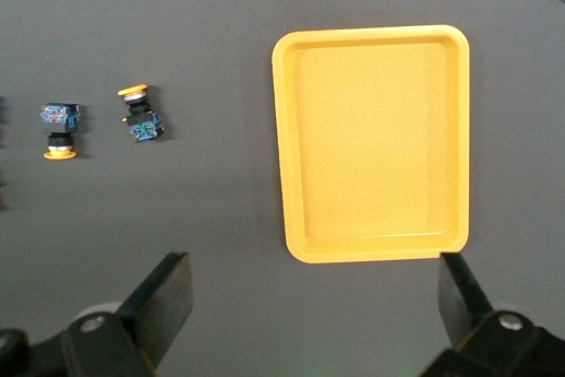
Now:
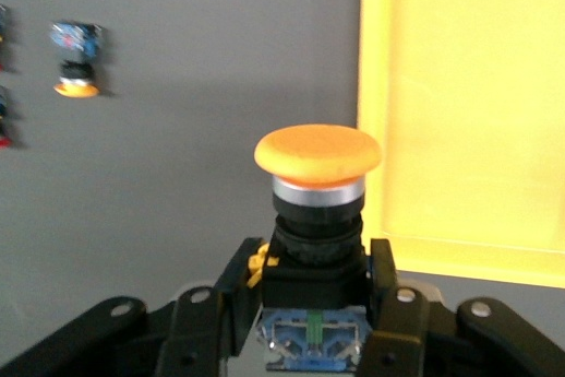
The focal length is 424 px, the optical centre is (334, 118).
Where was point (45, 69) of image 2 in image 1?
[31, 141]
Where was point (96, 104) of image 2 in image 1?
[73, 165]
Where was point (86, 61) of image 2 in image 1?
[68, 131]
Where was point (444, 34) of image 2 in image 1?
[330, 90]
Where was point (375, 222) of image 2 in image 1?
[300, 231]
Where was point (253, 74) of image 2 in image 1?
[200, 130]
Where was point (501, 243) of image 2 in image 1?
[392, 234]
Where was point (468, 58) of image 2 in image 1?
[348, 104]
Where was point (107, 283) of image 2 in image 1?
hidden
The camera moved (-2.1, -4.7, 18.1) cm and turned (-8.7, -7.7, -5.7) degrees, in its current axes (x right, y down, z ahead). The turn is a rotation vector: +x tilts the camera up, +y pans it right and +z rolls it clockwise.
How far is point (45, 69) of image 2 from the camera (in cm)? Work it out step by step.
Match in image 1: (31, 141)
Lens distortion: small
With the camera's turn undone = (31, 141) rotated by (8.7, 7.7, 5.7) degrees = (110, 52)
Disparity in x = 110 - 45 = 65 px
Pixels from centre = 110 - 334 = -224 px
Depth = (focal length * move right - pixels from centre * move ahead) / disparity = (424 * (-2.1) - (-224) * 18.1) / 65 = (-890.4 - (-4054.4)) / 65 = 3164 / 65 = 48.7 cm
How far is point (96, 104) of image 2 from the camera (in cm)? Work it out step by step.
Match in image 1: (73, 165)
Lens distortion: small
With the camera's turn undone = (73, 165) rotated by (8.7, 7.7, 5.7) degrees = (146, 78)
Disparity in x = 146 - 96 = 50 px
Pixels from centre = 146 - 334 = -188 px
Depth = (focal length * move right - pixels from centre * move ahead) / disparity = (424 * (-2.1) - (-188) * 18.1) / 50 = (-890.4 - (-3402.8)) / 50 = 2512.4 / 50 = 50.2 cm
